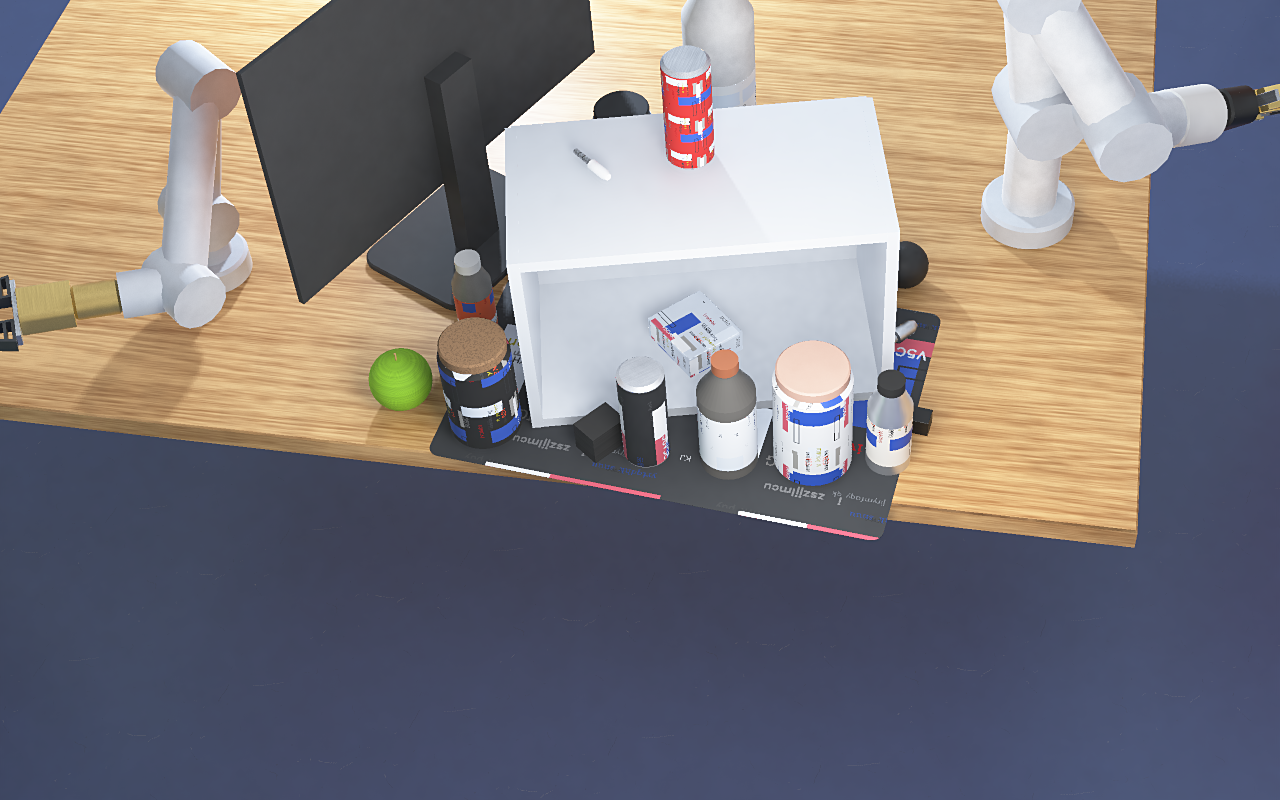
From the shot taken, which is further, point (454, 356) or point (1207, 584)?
point (1207, 584)

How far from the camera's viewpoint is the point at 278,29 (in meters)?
2.77

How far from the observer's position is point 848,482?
2164 mm

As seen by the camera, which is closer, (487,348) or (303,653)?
(487,348)

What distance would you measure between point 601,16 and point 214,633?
1.10 meters

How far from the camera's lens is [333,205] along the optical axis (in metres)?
2.21

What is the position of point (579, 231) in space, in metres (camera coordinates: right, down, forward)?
(-0.064, -0.179, 2.077)

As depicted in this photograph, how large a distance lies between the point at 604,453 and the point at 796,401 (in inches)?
10.05

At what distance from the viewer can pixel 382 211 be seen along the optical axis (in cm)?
228.6

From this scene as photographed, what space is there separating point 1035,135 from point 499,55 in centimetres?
63.8

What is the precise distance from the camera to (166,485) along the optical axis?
3.18 m

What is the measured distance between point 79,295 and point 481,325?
1.497 ft

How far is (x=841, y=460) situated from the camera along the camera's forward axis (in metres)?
2.14

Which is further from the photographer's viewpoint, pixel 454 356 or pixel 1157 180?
pixel 1157 180

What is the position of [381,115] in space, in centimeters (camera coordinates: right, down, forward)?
(-29.1, -32.0, 220.7)

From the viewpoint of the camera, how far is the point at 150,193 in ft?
8.39

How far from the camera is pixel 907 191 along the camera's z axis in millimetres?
2468
